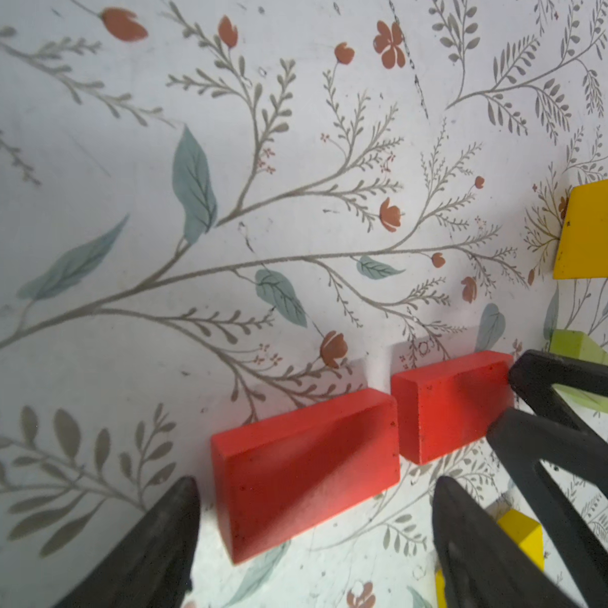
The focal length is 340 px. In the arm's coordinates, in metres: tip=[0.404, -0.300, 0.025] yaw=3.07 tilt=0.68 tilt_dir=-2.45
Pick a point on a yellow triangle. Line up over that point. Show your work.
Yellow triangle: pixel (600, 232)
Going straight down, the gripper lands at: (312, 484)
Error right in the picture ≈ 0.167 m
Error up in the picture ≈ 0.082 m
Picture right, in the arm's axes = (cos(yaw), sin(yaw)) = (cos(3.07), sin(3.07)) = (-0.997, 0.072)
Picture up, in the arm's axes = (-sin(yaw), cos(yaw)) = (-0.072, -0.997)
Move = error right × picture right + error up × picture up = 0.167 × (-0.997, 0.072) + 0.082 × (-0.072, -0.997) = (-0.172, -0.070) m
Goal = tip + move = (0.404, -0.300) + (-0.172, -0.070) = (0.232, -0.370) m
Distance to move = √((-0.172)² + (-0.070)²) = 0.186 m
Lined up to begin with (within 0.02 m)? 0.186 ≥ 0.02, so no
